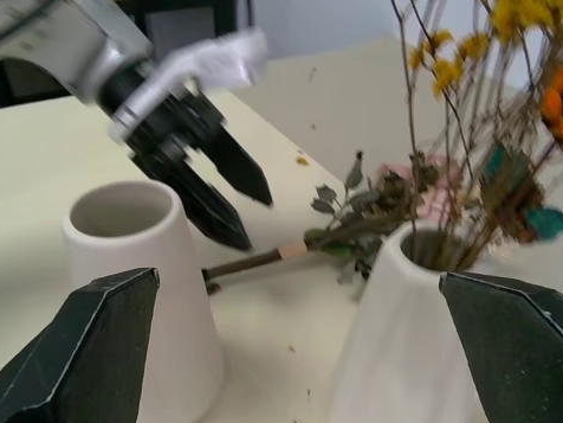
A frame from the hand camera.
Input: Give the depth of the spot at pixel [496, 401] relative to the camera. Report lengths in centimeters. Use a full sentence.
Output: The spot at pixel [496, 401] sits 8.4 cm from the camera.
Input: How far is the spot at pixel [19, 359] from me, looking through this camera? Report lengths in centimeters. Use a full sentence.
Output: Along the camera's viewing axis, the spot at pixel [19, 359] is 6.1 cm out.
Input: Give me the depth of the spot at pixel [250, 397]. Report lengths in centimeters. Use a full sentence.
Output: Along the camera's viewing axis, the spot at pixel [250, 397] is 28.8 cm out.
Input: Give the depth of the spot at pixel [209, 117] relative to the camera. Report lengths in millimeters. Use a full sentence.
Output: The distance between the lens and the spot at pixel [209, 117] is 294 mm.
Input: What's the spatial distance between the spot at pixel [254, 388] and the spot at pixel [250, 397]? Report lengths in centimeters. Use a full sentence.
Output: distance from the spot at pixel [254, 388] to the spot at pixel [250, 397] is roughly 0.7 cm
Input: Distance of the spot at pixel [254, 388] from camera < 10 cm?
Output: No.
